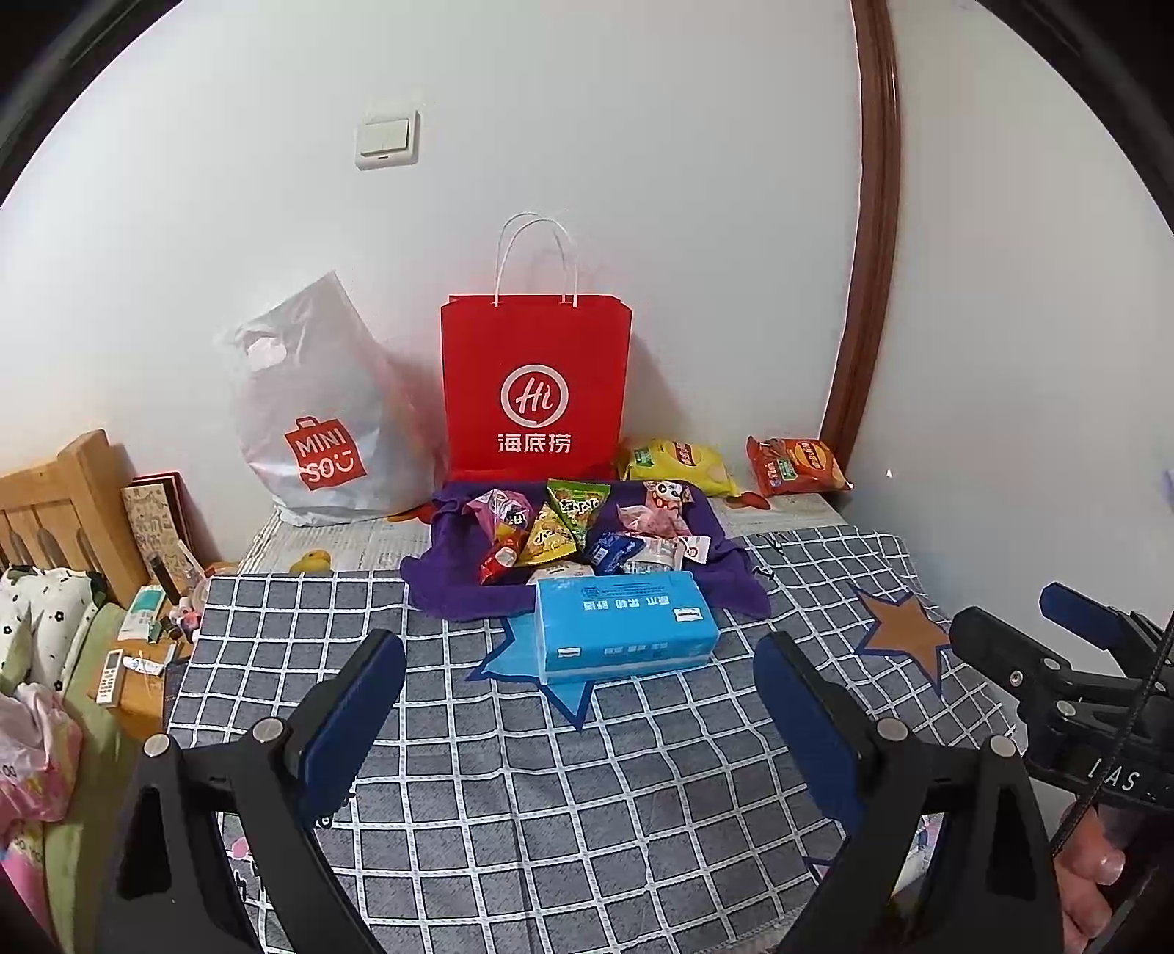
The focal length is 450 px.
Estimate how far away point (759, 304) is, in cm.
65.0
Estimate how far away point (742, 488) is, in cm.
71.4
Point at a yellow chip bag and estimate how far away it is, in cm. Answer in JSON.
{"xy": [698, 465], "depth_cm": 67.7}
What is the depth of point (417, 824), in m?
0.256
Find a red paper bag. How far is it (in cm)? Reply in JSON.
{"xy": [536, 369], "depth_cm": 53.2}
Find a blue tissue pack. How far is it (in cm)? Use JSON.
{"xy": [596, 627], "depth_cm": 37.2}
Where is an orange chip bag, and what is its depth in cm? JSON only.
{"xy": [784, 465], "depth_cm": 70.7}
